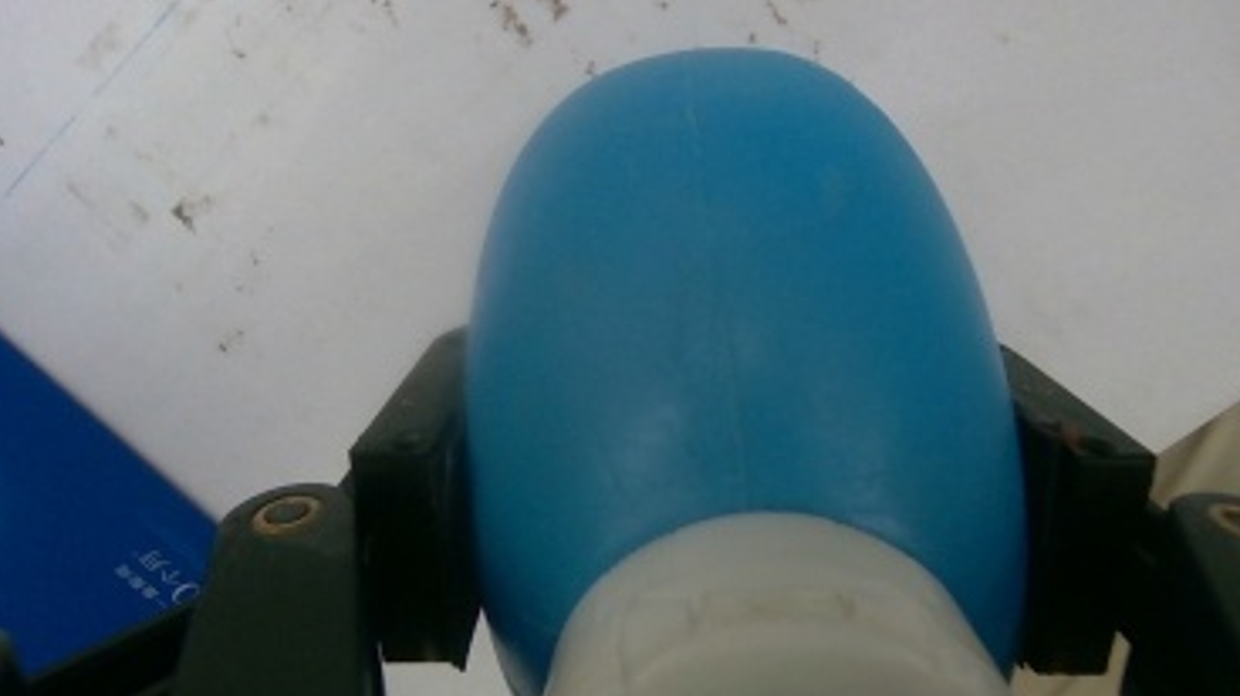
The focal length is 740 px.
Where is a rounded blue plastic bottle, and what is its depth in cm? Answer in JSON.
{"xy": [734, 363], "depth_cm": 7.6}
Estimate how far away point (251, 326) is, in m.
0.237
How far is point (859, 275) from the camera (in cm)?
8.1
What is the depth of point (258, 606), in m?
0.061
